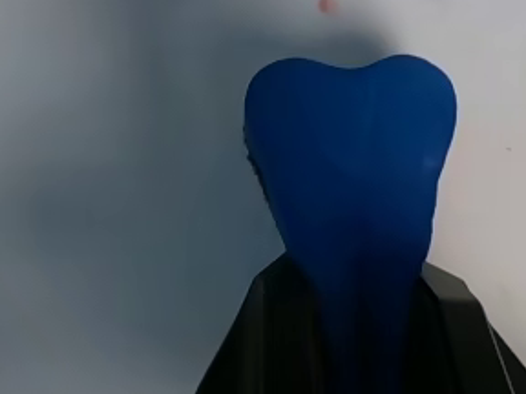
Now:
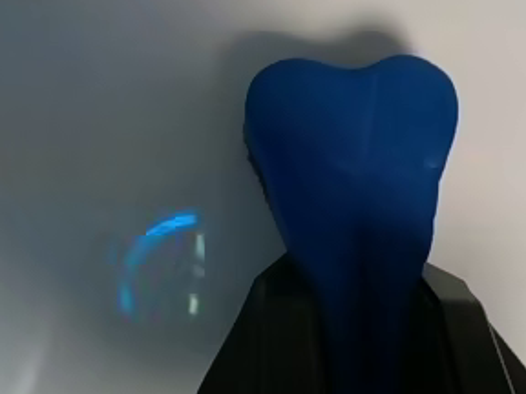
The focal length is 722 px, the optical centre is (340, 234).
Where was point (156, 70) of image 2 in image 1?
[225, 69]
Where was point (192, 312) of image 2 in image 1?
hidden
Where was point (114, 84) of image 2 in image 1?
[195, 86]
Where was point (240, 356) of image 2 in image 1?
on the gripper
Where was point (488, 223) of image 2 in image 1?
out of view
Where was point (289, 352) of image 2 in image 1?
on the gripper
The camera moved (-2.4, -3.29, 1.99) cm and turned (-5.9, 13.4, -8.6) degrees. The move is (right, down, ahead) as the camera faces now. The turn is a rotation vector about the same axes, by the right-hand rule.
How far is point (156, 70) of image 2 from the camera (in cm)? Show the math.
Match in image 1: (225, 69)
Lens distortion: small
With the camera's turn undone = (225, 69) rotated by (5.9, -13.4, 8.6) degrees = (71, -56)
Parallax in y = -56 - 70 = -126 px
Pixels from centre = -56 - 234 = -290 px
Depth = (focal length × move down - pixels from centre × move ahead) / parallax = (722 × (-3.29) - (-290) × 1.99) / (-126) = (-2375.38 - (-577.1)) / (-126) = -1798.28 / (-126) = 14.3 cm
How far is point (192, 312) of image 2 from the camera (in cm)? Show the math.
Match in image 1: hidden, so can't triangulate
Estimated depth ≈ 15.5 cm
